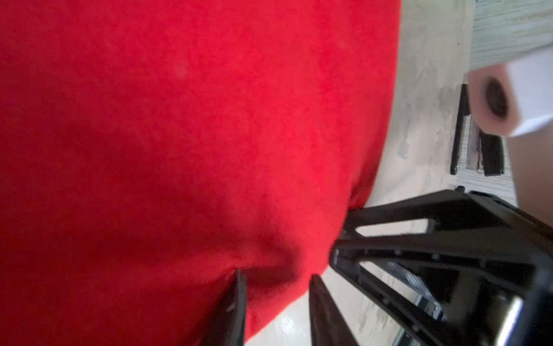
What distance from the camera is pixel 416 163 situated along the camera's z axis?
0.884 feet

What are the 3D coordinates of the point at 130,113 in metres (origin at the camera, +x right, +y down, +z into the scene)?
(-0.038, -0.015, 0.060)

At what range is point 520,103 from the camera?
0.10m

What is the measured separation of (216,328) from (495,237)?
0.12m

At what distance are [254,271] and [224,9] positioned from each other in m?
0.10

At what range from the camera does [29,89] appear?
4.9cm

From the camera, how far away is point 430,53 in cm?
24.8

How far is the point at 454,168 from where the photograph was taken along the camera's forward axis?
1.308 ft

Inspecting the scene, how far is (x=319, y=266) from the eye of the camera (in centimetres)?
14.4

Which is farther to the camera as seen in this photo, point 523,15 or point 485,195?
point 523,15

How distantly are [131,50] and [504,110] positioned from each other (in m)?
0.15

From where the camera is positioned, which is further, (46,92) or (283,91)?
(283,91)

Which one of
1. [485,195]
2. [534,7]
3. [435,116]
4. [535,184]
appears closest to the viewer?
[535,184]

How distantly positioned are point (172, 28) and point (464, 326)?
0.17m

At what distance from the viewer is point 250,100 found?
0.08m

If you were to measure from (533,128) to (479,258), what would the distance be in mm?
60

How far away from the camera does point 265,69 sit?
3.08 inches

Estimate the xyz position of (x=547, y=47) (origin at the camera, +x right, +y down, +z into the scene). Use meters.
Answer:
(0.111, -0.048, 0.089)

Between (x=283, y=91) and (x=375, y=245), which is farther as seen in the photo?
(x=375, y=245)

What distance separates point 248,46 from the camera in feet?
0.24

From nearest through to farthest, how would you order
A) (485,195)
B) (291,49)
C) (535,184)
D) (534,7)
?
(291,49)
(535,184)
(485,195)
(534,7)

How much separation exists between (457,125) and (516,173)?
32.7cm

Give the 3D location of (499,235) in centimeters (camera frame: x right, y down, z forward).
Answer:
(9.9, 2.6, 10.2)
